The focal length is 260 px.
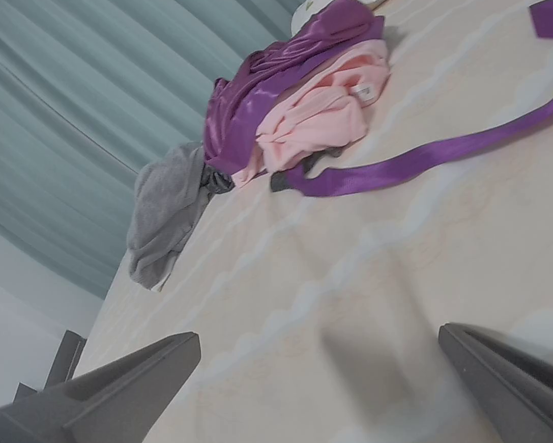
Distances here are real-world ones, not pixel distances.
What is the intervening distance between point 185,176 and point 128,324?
0.30 metres

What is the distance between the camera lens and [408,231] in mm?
112

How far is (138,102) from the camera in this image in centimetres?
136.4

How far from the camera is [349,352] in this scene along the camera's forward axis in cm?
10.4

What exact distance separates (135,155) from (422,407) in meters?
1.83

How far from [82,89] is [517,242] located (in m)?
1.90

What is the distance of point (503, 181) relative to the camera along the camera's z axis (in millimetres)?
83

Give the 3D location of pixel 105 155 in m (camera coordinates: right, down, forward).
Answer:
(-1.122, -0.409, 1.545)

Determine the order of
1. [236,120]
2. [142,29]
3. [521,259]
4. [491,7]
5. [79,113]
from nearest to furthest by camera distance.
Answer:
[521,259] → [491,7] → [236,120] → [142,29] → [79,113]

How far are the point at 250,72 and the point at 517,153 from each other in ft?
0.96

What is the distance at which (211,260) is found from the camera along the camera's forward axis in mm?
286

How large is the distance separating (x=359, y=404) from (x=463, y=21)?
273mm

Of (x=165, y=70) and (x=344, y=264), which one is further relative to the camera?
(x=165, y=70)

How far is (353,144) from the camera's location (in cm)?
18.2

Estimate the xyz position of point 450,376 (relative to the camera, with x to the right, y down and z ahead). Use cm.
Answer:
(5.5, 5.2, 6.8)

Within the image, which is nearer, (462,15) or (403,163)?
(403,163)

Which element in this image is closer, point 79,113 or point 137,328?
point 137,328

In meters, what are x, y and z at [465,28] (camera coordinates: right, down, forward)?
(0.144, -0.151, 0.143)

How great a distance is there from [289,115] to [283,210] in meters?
0.08

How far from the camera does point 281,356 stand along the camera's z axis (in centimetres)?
13.3

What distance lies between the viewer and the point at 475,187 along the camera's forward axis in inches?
3.67

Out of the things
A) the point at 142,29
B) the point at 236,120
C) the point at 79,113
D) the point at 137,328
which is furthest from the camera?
the point at 79,113

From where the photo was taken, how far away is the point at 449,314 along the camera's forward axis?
79 millimetres
